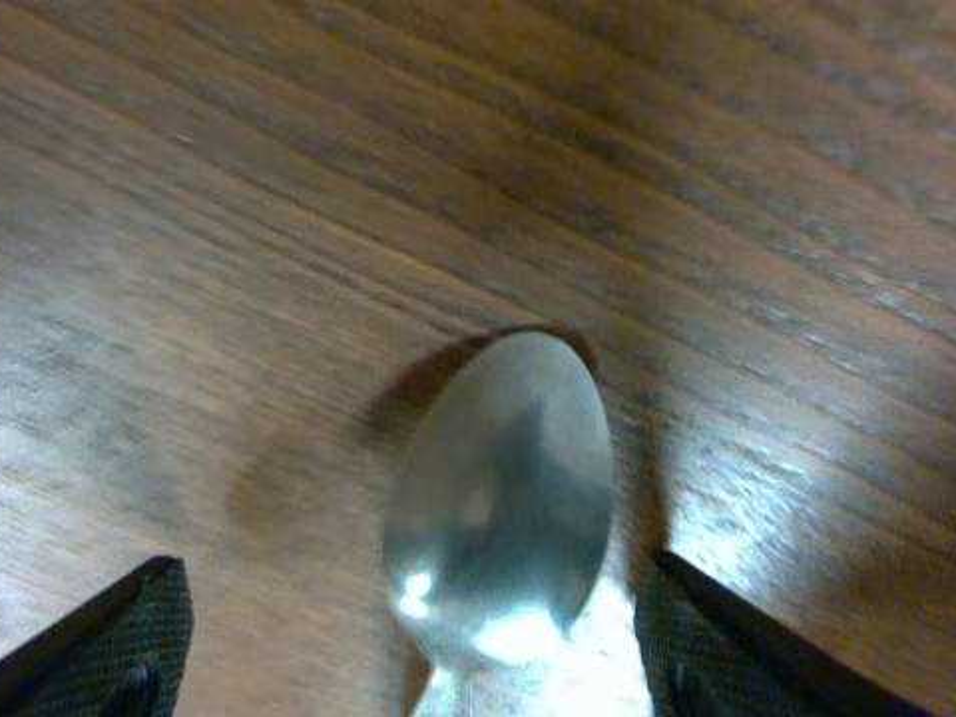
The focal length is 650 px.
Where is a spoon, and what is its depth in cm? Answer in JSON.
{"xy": [498, 516], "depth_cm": 8.0}
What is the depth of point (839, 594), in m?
0.095
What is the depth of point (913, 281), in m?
0.074
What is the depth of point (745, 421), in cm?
8.4
